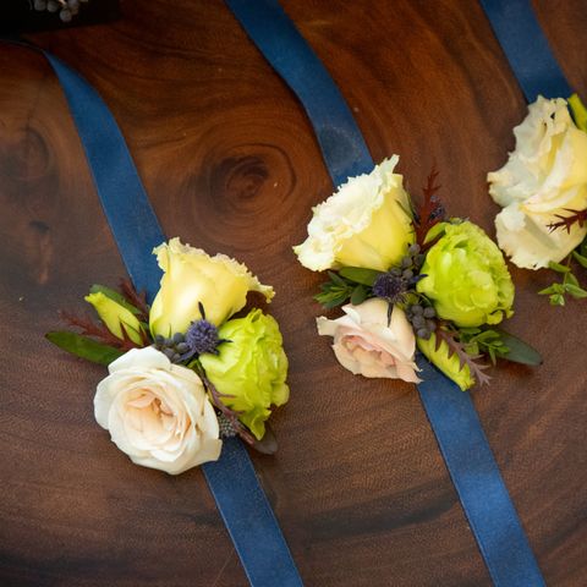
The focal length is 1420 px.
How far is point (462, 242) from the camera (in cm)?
54.1
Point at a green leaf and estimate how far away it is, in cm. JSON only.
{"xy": [83, 346], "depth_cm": 54.3}
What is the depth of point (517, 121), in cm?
59.9
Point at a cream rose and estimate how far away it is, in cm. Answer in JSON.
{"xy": [544, 185], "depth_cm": 56.4}
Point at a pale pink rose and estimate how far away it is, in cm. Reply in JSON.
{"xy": [158, 412], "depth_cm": 53.0}
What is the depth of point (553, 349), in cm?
57.5
